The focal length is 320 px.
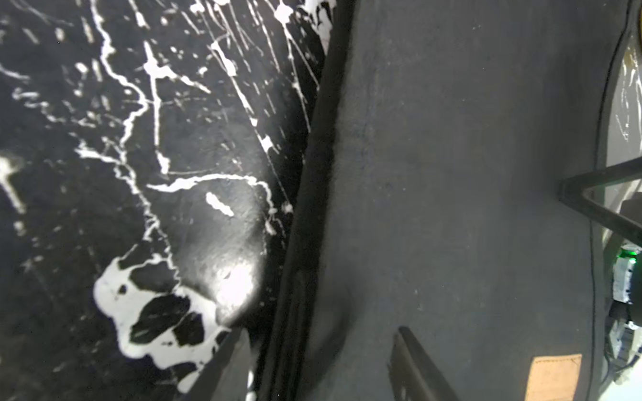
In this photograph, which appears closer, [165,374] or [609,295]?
[165,374]

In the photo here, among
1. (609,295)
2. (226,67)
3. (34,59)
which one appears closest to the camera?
(34,59)

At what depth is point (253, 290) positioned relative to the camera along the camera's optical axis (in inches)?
4.54

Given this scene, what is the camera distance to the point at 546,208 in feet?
0.61

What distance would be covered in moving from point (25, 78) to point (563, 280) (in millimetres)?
268

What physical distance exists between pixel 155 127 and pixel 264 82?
0.04 metres

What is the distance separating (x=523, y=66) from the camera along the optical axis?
0.16 m

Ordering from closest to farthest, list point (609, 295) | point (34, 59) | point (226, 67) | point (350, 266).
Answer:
point (34, 59)
point (226, 67)
point (350, 266)
point (609, 295)

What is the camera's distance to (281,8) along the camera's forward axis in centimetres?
10.9

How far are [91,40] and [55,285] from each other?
2.40 inches

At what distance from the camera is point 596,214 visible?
0.571ft

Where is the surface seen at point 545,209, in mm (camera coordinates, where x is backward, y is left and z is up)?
(-184, -128, -4)

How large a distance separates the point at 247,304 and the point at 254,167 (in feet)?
0.14

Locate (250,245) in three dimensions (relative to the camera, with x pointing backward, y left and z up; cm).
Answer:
(-11.3, 2.4, -1.4)

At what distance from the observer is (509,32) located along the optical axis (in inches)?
5.92

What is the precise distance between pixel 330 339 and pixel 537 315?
0.452 ft

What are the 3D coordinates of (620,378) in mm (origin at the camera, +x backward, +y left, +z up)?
(-328, -290, -160)

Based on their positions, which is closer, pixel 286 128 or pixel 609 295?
pixel 286 128

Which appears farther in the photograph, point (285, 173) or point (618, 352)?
point (618, 352)

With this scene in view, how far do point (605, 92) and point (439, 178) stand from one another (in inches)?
7.60

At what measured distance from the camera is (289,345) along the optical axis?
0.12 m

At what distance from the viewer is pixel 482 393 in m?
0.17

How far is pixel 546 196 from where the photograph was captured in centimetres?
18.4
